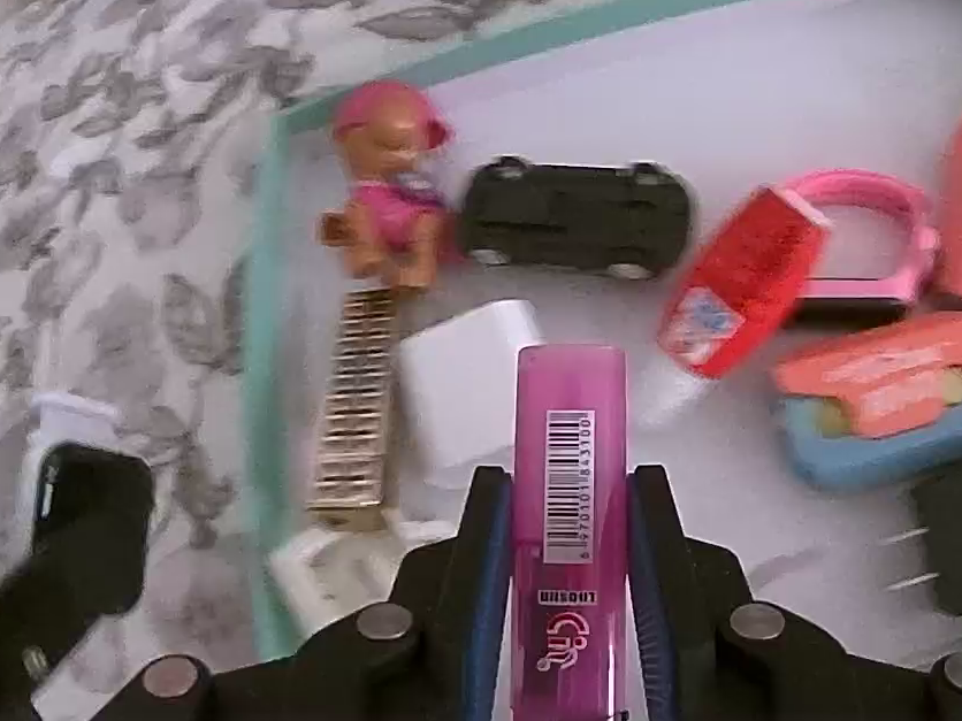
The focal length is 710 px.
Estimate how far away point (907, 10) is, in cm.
23.7
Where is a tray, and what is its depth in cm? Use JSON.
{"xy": [837, 59], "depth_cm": 23.6}
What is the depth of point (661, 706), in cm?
7.5
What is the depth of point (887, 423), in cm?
16.6
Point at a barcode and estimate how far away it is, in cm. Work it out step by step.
Position in the image: (569, 427)
Edge pixels: (567, 563), (571, 410)
Apparent span = sqrt((571 - 567)^2 + (563 - 410)^2) = 153 px
True span: about 2.6 cm
Depth = focal length * true span / apparent span = 710 * 2.6 / 153 = 12.1 cm
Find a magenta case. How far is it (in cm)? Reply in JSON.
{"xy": [569, 624], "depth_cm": 10.8}
